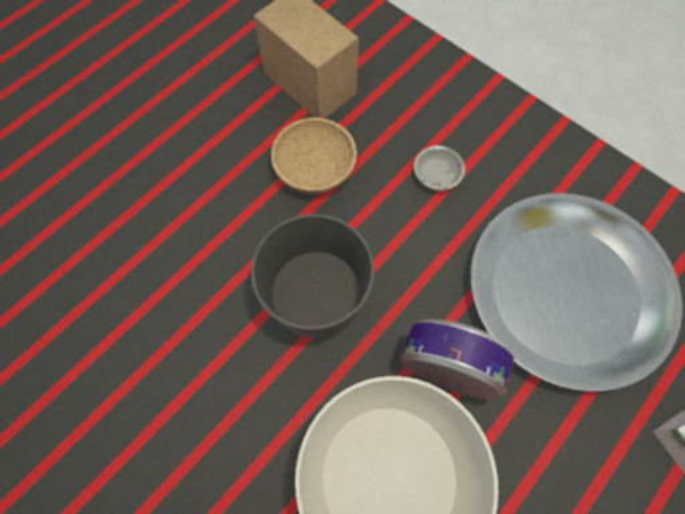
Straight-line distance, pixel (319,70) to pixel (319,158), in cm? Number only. 8.9
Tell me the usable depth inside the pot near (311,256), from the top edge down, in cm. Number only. 6.0
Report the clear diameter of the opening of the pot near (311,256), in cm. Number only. 9.6
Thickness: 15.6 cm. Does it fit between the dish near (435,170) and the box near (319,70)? no
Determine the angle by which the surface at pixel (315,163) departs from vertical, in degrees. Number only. 90
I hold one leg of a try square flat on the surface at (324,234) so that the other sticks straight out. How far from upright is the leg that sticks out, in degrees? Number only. 83
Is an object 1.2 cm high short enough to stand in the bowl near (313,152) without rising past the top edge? yes
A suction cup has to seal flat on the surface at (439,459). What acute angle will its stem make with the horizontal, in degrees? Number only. 90
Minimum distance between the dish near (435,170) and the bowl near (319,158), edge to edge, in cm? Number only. 5.9
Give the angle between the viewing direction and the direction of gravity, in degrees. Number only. 22
